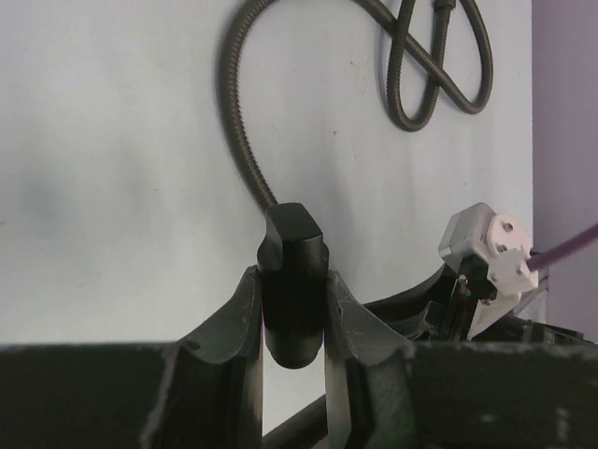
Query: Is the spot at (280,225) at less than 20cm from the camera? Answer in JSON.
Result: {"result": true}
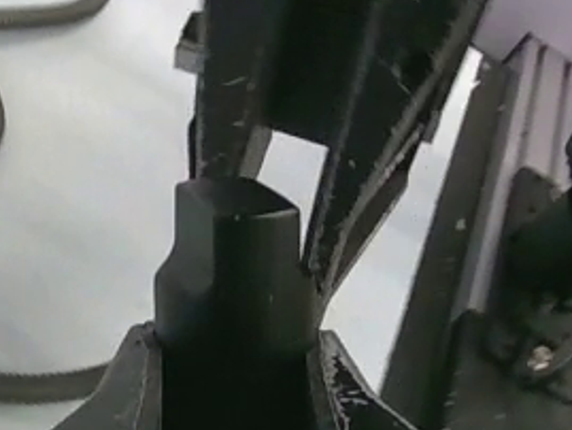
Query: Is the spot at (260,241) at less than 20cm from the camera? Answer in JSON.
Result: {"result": true}
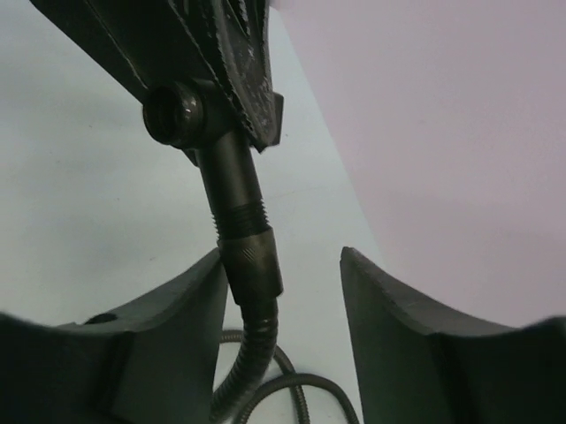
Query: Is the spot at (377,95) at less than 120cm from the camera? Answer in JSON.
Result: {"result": true}
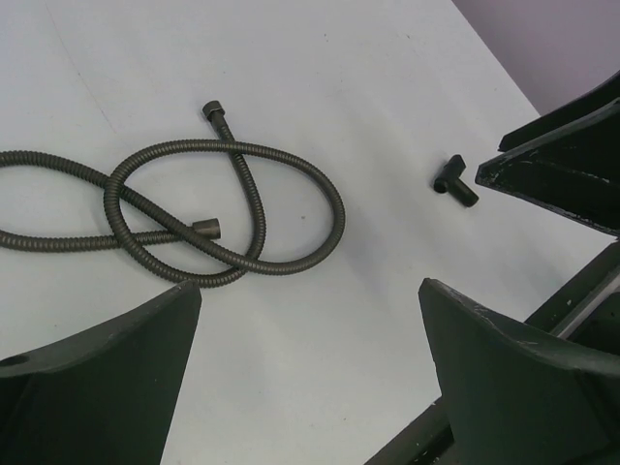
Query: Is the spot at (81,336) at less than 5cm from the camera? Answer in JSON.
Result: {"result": false}
